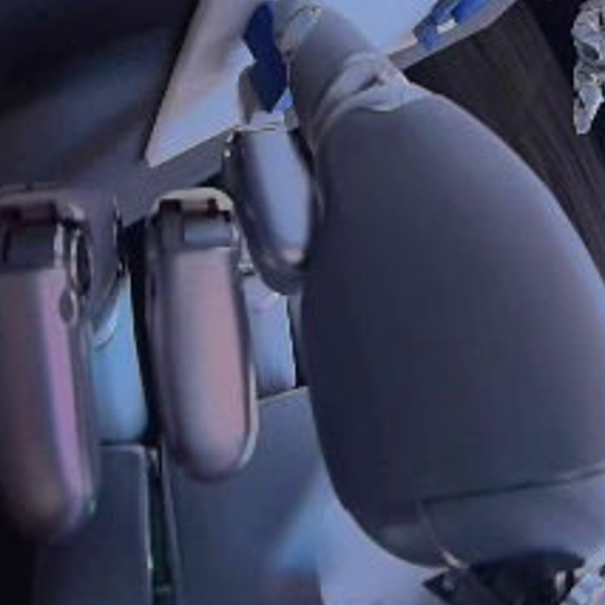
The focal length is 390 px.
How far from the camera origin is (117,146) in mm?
145

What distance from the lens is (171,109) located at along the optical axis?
0.457 ft

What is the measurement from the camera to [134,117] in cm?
13.4

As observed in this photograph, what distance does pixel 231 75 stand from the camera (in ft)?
0.486

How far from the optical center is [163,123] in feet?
0.487

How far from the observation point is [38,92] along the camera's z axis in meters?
0.084

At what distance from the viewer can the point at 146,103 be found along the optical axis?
13.0 cm

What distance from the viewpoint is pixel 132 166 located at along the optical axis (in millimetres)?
174

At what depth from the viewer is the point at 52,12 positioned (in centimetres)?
6.5

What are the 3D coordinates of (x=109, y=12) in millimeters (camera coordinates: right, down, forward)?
(-51, -53, 77)
